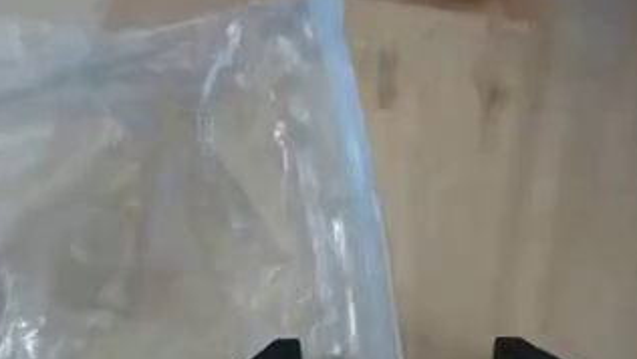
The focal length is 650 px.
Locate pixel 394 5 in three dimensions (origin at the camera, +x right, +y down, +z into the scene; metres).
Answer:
(0.016, -0.037, 0.145)

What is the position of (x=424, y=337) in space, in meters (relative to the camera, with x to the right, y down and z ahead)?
(0.018, 0.027, 0.110)

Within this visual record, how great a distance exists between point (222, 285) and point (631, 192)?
0.254ft

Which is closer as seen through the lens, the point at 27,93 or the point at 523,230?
the point at 523,230

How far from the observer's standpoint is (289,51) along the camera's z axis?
0.141 m

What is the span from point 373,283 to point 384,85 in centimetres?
4.3

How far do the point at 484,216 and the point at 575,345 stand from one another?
28 mm

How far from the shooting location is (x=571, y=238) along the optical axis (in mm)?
118

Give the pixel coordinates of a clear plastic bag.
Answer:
[13, 267]

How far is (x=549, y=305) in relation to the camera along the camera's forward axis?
0.367 ft

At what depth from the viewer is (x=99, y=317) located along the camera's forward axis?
4.52 inches

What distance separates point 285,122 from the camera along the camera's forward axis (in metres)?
0.133

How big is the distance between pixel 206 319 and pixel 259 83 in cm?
5.1

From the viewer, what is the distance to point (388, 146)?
0.129 metres

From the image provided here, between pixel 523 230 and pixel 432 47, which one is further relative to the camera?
pixel 432 47

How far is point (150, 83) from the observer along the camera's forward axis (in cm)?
13.9

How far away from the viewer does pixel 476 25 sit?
0.465 feet
